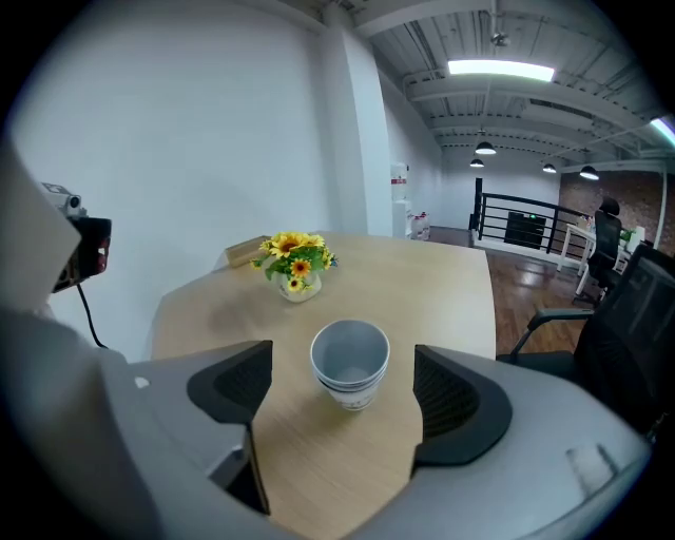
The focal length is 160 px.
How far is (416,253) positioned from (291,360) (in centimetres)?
51.5

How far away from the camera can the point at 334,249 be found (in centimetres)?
68.7

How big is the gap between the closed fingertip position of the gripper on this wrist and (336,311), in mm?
235

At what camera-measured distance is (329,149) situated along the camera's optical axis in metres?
1.020

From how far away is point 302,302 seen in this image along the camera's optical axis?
37.9 cm

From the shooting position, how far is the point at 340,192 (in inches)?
46.09

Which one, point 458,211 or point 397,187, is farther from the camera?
point 458,211

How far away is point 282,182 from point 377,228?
793 mm

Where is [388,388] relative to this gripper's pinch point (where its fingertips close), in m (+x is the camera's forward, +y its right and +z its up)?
(0.075, 0.074, -0.111)

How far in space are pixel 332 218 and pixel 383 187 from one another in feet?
1.670

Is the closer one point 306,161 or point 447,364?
point 447,364

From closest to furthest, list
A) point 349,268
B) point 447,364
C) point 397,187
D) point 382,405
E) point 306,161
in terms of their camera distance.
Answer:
point 447,364 → point 382,405 → point 349,268 → point 306,161 → point 397,187

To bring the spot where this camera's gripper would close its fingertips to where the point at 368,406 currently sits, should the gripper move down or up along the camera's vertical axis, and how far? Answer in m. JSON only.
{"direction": "down", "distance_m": 0.123}

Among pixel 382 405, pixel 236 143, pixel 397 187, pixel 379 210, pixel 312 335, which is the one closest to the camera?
pixel 382 405

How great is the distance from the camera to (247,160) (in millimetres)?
664

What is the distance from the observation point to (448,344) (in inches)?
8.77

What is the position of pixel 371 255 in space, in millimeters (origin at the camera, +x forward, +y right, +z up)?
(578, 119, 45)

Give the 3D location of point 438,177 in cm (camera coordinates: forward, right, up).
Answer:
(325.9, 244.1, 223.4)

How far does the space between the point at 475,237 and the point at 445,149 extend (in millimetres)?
2518

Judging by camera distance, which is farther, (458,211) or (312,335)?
(458,211)

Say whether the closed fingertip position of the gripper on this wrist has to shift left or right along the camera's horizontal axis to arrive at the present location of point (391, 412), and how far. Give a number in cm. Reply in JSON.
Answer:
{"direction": "right", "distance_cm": 7.2}

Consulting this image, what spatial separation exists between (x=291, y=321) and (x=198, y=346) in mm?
234

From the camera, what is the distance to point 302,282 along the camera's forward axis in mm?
325

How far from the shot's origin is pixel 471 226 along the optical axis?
10.236ft

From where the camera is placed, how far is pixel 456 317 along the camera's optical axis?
26.6 cm

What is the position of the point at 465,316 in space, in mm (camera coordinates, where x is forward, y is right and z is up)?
(263, 252, -98)

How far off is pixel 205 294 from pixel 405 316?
0.647m
